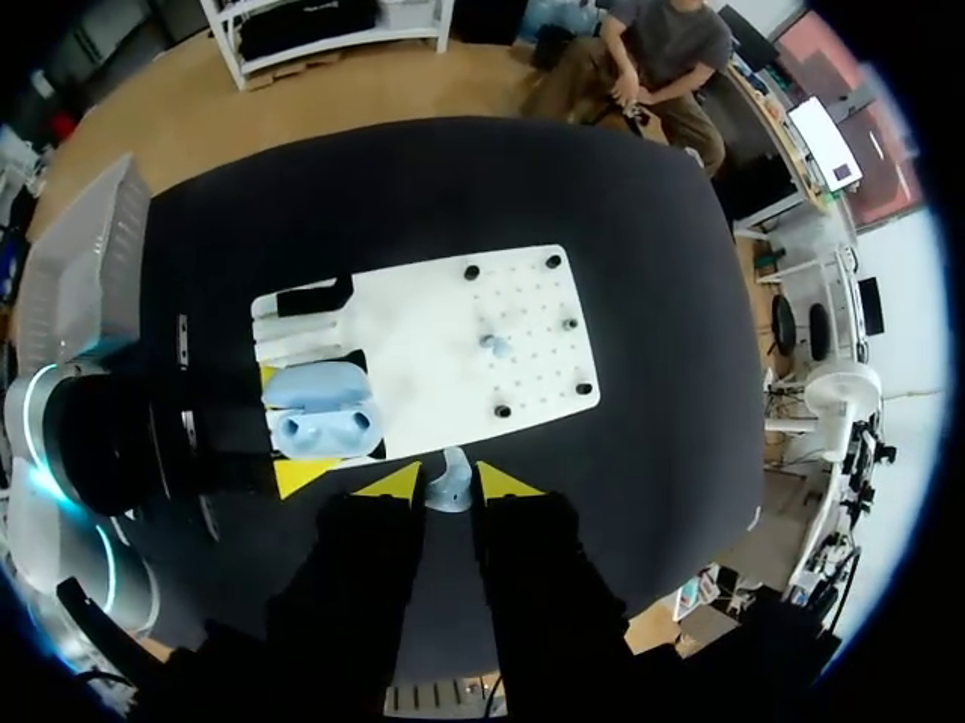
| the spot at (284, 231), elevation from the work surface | 0 cm |
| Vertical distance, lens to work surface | 27 cm |
